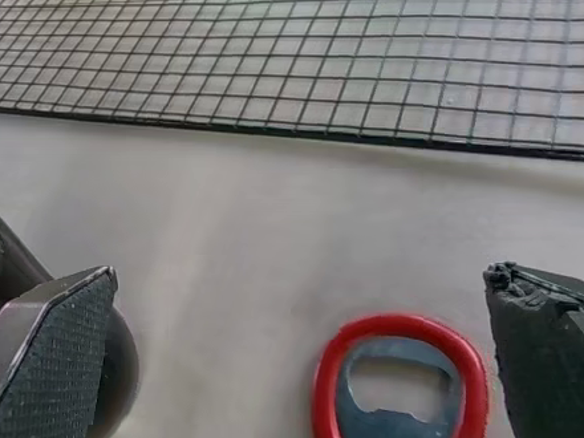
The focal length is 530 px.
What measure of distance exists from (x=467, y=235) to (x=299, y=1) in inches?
5.89

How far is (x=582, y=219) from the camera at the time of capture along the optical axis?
170mm

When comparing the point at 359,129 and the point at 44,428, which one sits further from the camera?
the point at 359,129

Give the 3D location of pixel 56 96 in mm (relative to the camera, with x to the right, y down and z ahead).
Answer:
(-121, -63, 263)

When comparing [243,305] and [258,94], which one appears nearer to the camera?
[243,305]

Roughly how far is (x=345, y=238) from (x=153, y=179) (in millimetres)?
88

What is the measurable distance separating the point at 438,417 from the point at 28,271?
0.385 ft

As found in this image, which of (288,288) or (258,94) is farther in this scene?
(258,94)

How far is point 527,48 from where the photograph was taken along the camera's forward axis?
0.699 feet

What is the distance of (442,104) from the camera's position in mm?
206

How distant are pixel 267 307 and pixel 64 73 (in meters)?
0.182

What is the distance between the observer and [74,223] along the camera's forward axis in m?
0.216

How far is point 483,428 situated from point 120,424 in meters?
0.109

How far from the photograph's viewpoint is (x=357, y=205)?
0.626 ft

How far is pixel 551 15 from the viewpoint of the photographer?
0.721 ft

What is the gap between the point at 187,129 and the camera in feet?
0.762

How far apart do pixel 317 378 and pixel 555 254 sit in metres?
0.082

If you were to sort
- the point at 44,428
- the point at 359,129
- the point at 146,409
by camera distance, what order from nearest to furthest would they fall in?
the point at 44,428 → the point at 146,409 → the point at 359,129

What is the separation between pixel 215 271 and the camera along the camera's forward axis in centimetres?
18.8

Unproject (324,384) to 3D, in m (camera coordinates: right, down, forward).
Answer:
(0.010, 0.049, 0.156)

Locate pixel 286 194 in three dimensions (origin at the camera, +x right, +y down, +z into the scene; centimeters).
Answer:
(-0.2, -0.9, 20.0)

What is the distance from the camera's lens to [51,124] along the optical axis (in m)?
0.254

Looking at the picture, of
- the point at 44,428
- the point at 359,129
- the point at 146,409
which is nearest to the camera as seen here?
the point at 44,428
